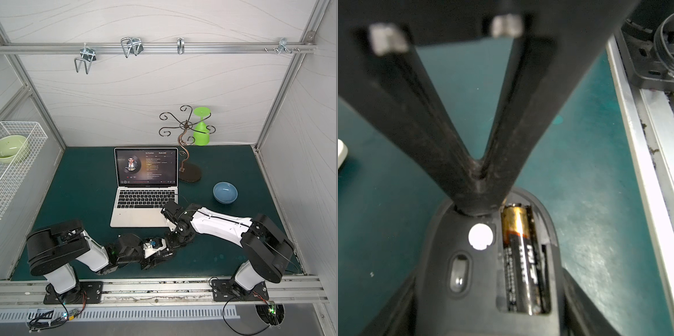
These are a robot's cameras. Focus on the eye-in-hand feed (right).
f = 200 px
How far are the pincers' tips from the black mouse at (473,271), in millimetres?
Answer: About 29 millimetres.
